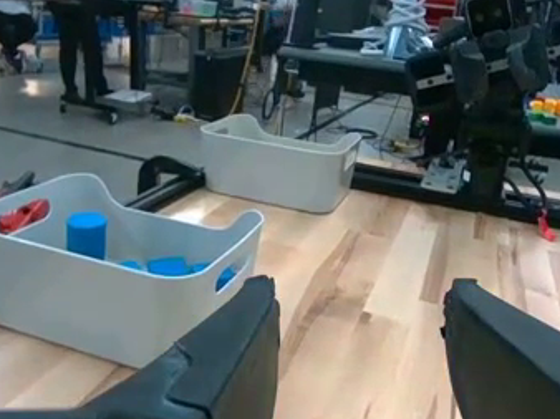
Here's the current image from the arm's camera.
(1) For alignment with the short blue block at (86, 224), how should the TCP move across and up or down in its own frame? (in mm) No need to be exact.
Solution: The in-plane displacement from the gripper axis to the short blue block at (86, 224) amounts to 195 mm left and 105 mm down.
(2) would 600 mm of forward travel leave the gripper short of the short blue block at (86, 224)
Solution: no
